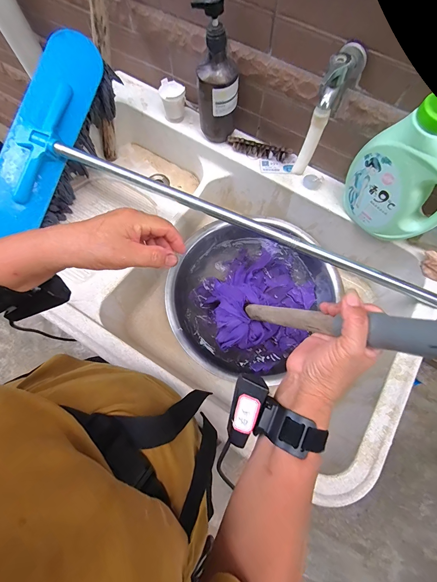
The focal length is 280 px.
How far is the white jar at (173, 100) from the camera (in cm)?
67.0
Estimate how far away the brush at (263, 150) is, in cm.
65.8
